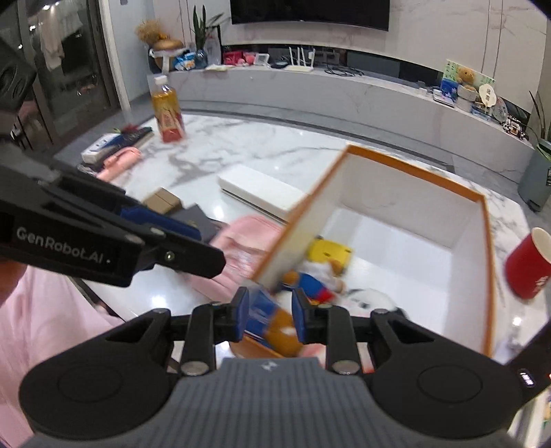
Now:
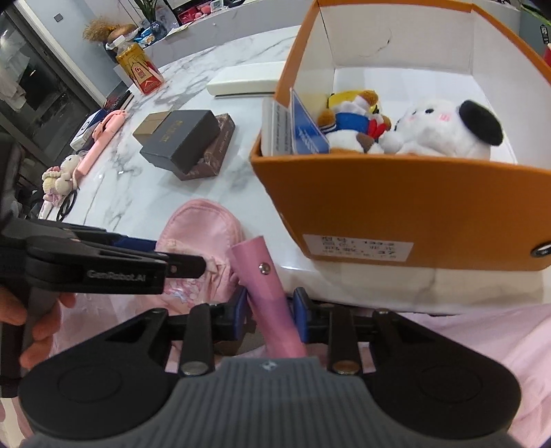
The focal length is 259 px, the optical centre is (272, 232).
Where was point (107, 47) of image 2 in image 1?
[151, 53]
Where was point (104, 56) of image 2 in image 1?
[145, 58]
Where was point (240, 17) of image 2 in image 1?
[276, 80]
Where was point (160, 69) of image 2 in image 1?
[185, 118]
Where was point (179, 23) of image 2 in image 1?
[221, 61]
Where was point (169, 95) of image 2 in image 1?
[184, 159]
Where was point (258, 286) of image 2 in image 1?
hidden
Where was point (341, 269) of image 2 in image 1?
hidden
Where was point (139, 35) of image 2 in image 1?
[183, 56]
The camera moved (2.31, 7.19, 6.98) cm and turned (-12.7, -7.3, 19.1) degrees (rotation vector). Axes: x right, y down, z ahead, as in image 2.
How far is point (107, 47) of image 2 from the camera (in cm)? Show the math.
Same point in image 1: (151, 53)
Lens distortion: too large to triangulate
Depth by eye ≈ 160.0 cm
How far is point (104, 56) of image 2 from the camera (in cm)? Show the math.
Same point in image 1: (145, 58)
Lens distortion: too large to triangulate
Depth by eye ≈ 181.4 cm
